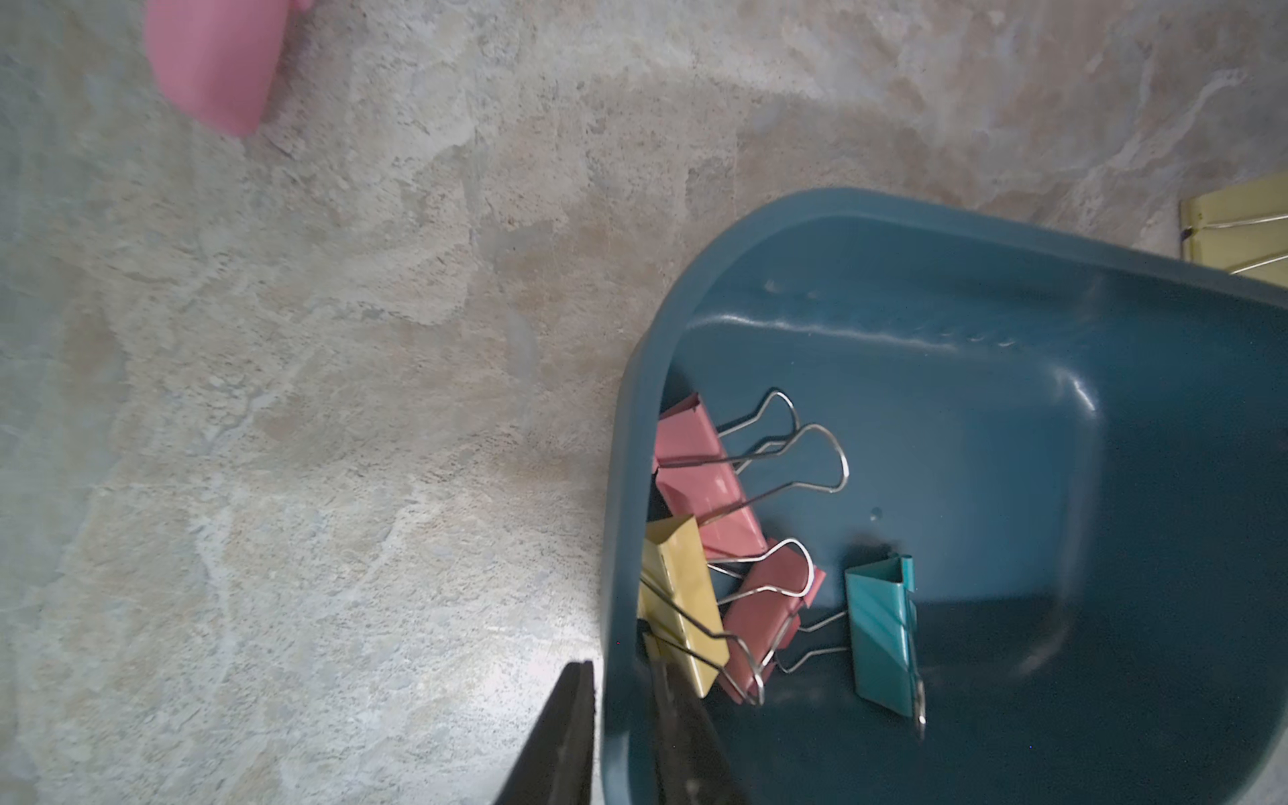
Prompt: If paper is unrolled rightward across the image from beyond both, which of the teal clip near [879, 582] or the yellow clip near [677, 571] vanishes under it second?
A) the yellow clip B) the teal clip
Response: B)

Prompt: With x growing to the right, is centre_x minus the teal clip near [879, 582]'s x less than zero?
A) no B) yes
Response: B)

